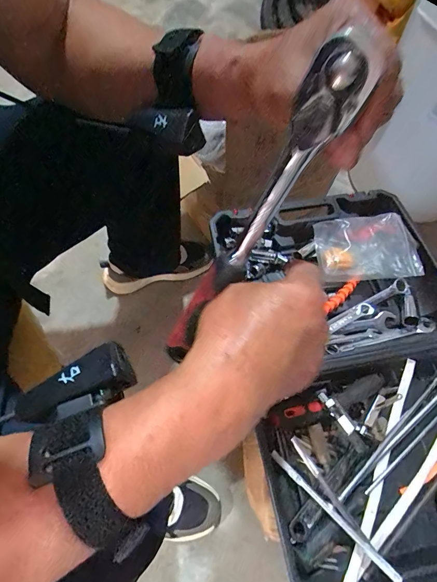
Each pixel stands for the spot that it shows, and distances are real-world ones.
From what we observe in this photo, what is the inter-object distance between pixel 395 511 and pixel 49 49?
2.086 feet

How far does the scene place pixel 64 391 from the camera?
0.659ft

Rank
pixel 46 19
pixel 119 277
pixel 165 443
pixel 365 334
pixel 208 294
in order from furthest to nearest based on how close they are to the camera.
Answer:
pixel 119 277, pixel 365 334, pixel 46 19, pixel 208 294, pixel 165 443

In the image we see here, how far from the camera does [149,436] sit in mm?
157

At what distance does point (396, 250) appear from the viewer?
490mm

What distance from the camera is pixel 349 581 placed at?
1.196 feet

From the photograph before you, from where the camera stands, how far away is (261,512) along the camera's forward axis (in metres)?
0.418

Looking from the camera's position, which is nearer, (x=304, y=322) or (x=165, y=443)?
(x=165, y=443)

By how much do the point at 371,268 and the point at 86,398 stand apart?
0.456 metres

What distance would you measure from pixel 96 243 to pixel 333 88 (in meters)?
0.692

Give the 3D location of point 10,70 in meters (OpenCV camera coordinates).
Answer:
(-0.194, -0.206, 0.299)

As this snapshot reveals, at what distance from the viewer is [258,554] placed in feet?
1.877

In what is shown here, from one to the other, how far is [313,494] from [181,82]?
17.97 inches

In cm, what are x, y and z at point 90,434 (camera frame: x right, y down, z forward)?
(-6.5, 7.3, 16.2)

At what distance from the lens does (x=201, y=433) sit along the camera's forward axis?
0.526ft

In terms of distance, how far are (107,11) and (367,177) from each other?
0.711 m

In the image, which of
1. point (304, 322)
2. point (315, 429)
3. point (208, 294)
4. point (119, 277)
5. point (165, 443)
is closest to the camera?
point (165, 443)

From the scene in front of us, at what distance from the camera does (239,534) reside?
588 millimetres

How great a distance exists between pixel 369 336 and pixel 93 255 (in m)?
0.628

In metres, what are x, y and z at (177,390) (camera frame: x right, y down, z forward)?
(-0.021, 0.051, 0.165)

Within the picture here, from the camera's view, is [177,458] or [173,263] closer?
[177,458]

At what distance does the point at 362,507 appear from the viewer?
0.391 meters

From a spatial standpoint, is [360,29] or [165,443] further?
[360,29]
